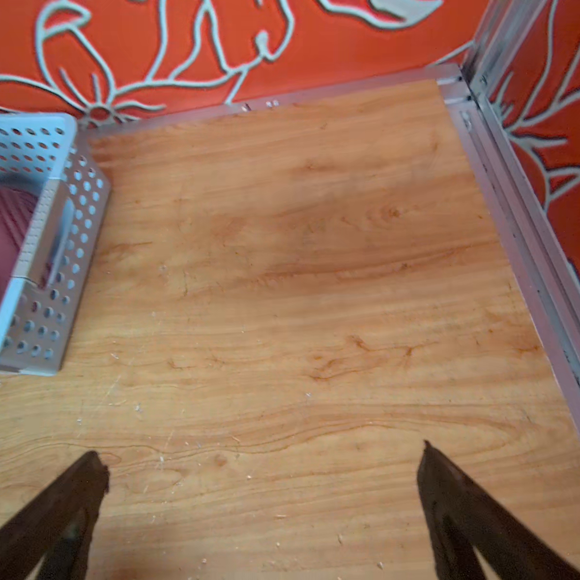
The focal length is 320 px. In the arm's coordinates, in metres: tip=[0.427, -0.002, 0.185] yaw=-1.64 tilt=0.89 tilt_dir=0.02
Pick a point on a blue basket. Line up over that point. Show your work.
Blue basket: at (25, 152)
Going straight down, the gripper lands at: (286, 450)
Gap right in the picture ≈ -0.253 m
Gap up in the picture ≈ 0.249 m
Picture right, in the arm's axes = (cos(yaw), sin(yaw)) = (cos(-1.64), sin(-1.64)) = (-0.069, -0.998)
Picture up, in the arm's axes = (-sin(yaw), cos(yaw)) = (0.998, -0.069)
Move = gap right × picture right + gap up × picture up = -0.253 × (-0.069, -0.998) + 0.249 × (0.998, -0.069) = (0.266, 0.235) m
Target = tip + move = (0.427, -0.002) + (0.266, 0.235) = (0.693, 0.233) m
Length of the move = √(0.266² + 0.235²) = 0.355 m
Lined up already (within 0.02 m)? 0.355 ≥ 0.02, so no
